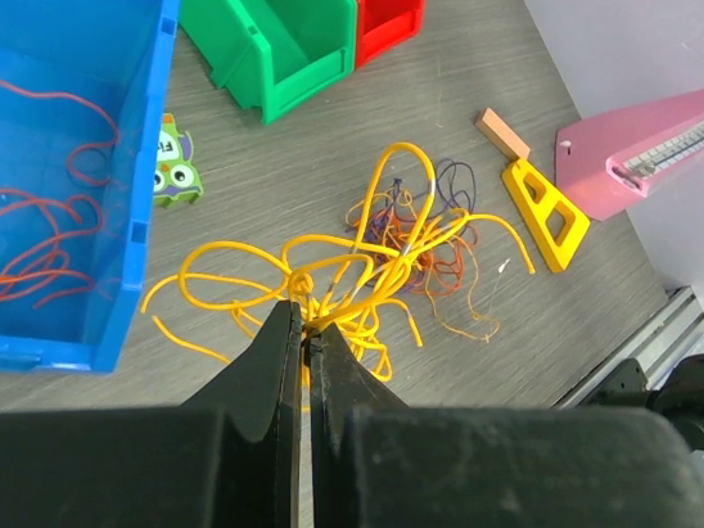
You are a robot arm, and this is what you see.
[request] How much distance separates the camera from point (446, 156)?
Options: 39.2in | 23.9in
[reply] 23.9in
[request] how far is it point (0, 244) to point (446, 156)
Options: 8.4in | 17.1in
[reply] 17.1in
[request] Need depth of point (177, 353) from the camera.
Options: 27.5in | 15.3in
[reply] 15.3in
